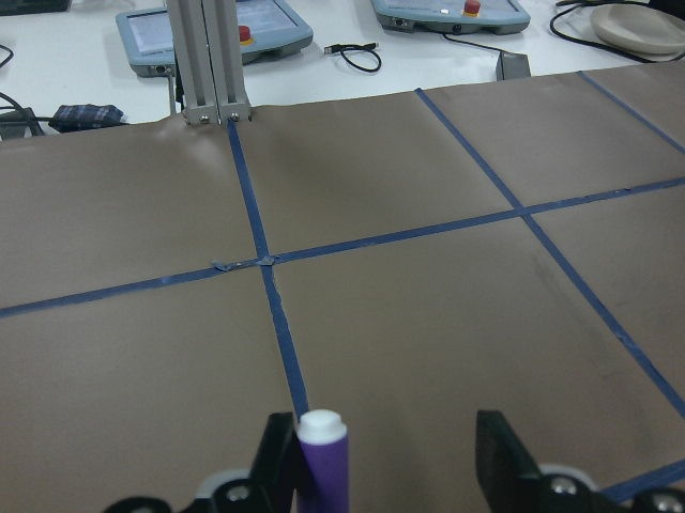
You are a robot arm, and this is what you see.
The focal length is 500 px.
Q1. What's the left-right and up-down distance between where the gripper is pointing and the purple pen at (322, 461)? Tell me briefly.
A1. Shift it 1.9 centimetres left and 0.2 centimetres down.

